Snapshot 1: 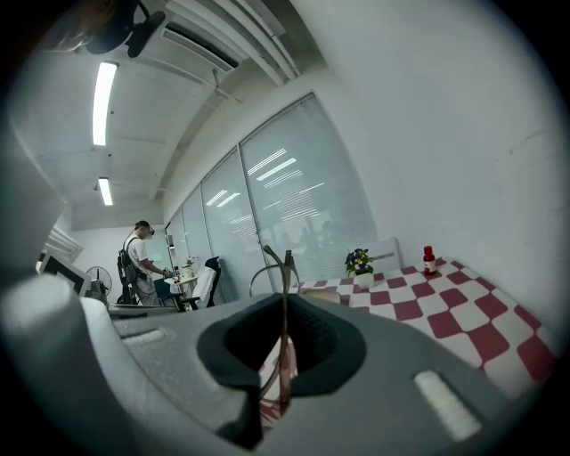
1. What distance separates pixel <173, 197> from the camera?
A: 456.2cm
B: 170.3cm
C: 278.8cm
C
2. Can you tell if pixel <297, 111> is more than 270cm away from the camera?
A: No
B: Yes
A
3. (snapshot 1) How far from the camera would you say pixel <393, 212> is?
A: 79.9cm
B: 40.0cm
A
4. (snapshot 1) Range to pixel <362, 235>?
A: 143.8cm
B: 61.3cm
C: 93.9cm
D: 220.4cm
C
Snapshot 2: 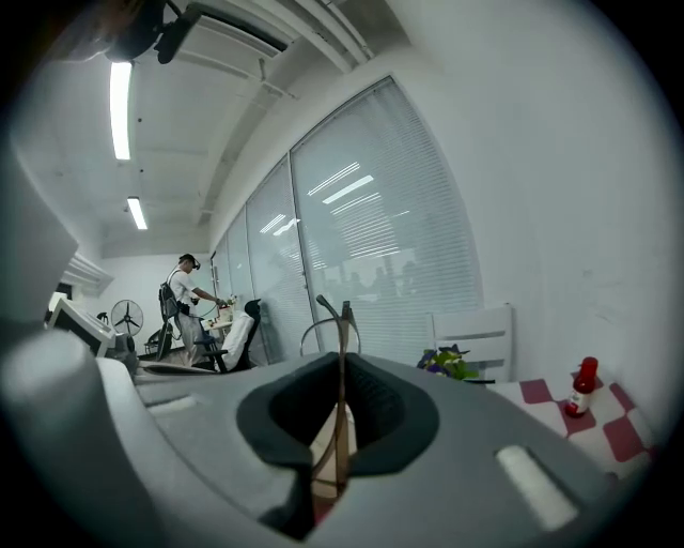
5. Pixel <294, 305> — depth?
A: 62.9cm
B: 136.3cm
B
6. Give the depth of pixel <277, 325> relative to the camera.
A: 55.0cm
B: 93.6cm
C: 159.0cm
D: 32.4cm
C
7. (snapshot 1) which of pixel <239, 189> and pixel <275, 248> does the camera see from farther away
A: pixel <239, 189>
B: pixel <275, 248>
A
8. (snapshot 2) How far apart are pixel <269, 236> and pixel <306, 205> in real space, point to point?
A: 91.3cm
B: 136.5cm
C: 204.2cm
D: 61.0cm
D
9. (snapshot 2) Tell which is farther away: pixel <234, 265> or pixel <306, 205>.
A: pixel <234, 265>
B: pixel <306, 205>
A
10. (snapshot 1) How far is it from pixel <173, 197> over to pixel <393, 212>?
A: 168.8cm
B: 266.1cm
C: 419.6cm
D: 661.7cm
C
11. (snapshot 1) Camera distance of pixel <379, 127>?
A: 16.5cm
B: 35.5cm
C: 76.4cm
C
